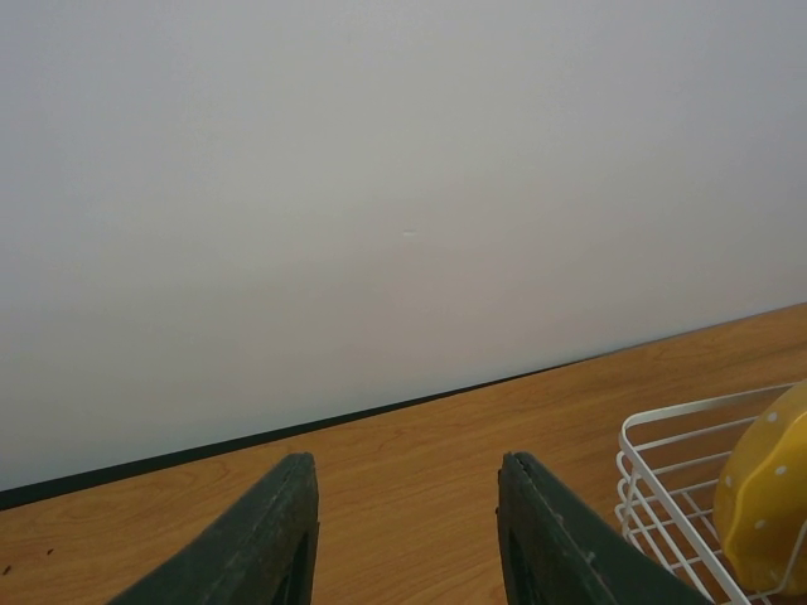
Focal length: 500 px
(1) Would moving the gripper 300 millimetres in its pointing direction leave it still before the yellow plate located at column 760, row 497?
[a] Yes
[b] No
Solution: b
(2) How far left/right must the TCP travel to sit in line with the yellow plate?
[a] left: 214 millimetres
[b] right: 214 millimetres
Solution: b
